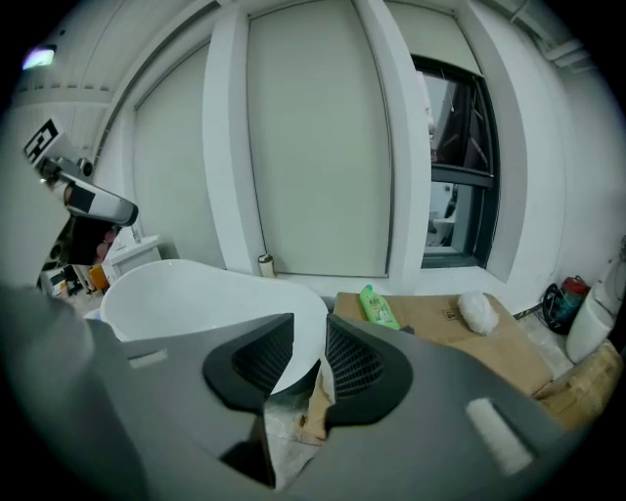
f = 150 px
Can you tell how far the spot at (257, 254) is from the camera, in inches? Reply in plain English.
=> The depth is 35.4 inches.
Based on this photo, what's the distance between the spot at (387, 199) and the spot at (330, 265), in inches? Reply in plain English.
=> It's about 19.8 inches.
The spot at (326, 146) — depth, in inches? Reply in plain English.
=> It's roughly 26.5 inches from the lens.
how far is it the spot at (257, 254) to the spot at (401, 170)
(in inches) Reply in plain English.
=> I get 35.8 inches.
